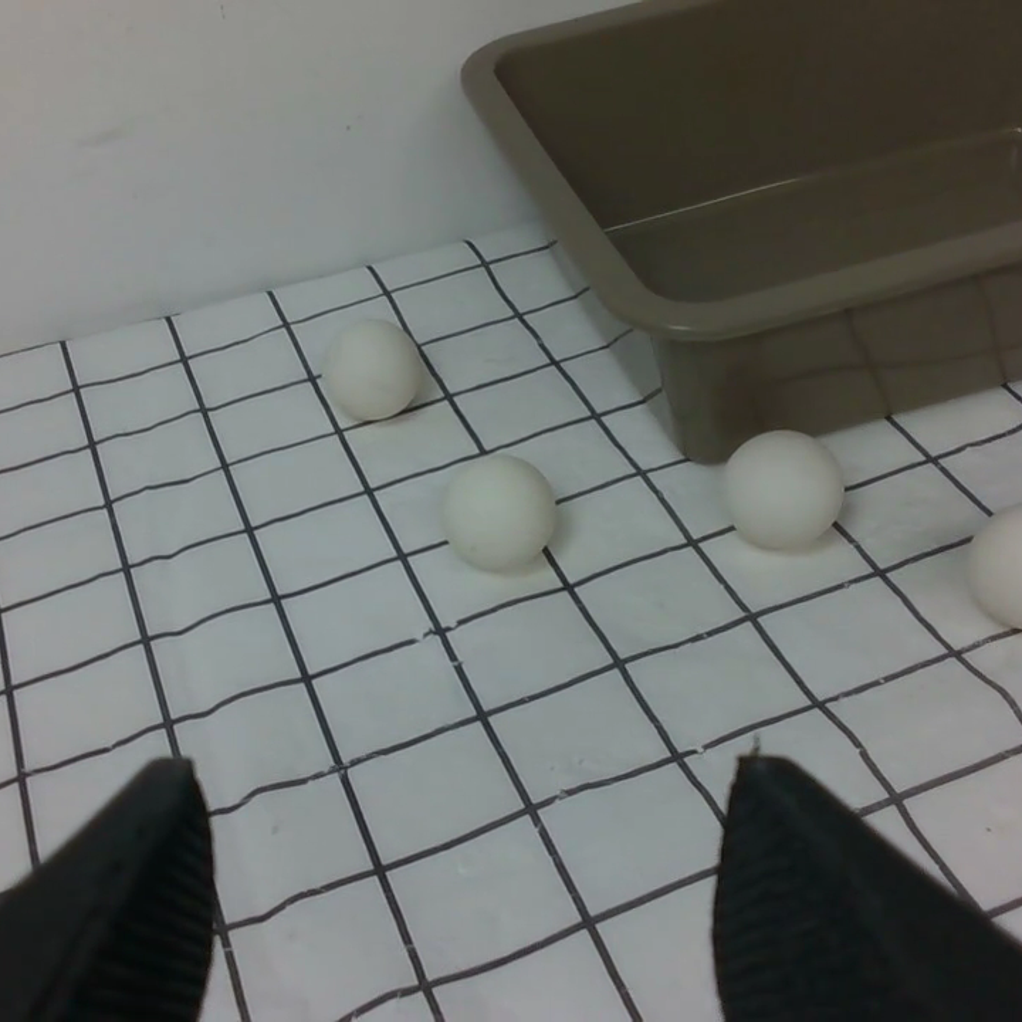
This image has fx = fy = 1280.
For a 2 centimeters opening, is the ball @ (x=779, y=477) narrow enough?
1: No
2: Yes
1
